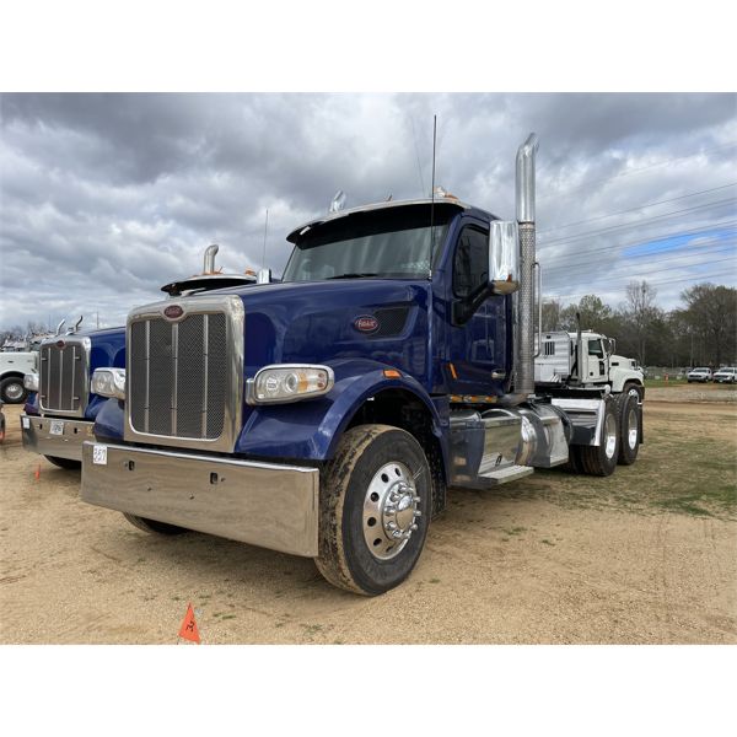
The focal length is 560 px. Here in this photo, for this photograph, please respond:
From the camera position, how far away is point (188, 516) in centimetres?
328

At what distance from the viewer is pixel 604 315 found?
69250 mm

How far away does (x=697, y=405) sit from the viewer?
78.4ft

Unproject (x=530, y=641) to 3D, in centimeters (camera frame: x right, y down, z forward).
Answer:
(83, 141, 288)

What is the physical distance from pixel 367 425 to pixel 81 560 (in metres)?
2.38

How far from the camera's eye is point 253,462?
314cm

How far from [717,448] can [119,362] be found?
9.97 metres

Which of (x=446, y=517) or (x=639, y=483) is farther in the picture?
(x=639, y=483)

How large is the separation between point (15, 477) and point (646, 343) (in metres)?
72.5

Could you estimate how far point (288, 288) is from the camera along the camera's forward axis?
12.2 ft

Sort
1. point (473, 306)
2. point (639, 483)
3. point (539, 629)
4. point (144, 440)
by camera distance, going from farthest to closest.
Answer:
1. point (639, 483)
2. point (473, 306)
3. point (144, 440)
4. point (539, 629)

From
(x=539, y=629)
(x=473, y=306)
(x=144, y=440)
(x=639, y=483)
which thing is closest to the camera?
(x=539, y=629)

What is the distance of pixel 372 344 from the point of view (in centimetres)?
399

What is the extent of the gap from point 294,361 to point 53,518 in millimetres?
3330

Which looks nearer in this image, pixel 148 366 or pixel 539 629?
pixel 539 629

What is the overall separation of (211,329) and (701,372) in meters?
60.3

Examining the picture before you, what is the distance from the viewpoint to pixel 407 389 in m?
3.71

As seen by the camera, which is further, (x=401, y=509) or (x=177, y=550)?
(x=177, y=550)

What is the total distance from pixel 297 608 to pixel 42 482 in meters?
5.08

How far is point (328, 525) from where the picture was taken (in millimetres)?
3137

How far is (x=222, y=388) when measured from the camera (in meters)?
3.32

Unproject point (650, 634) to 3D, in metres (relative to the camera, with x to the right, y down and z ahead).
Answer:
(1.50, 1.42, 2.99)

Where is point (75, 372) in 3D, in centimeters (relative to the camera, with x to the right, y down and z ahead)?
(-360, 5, 689)
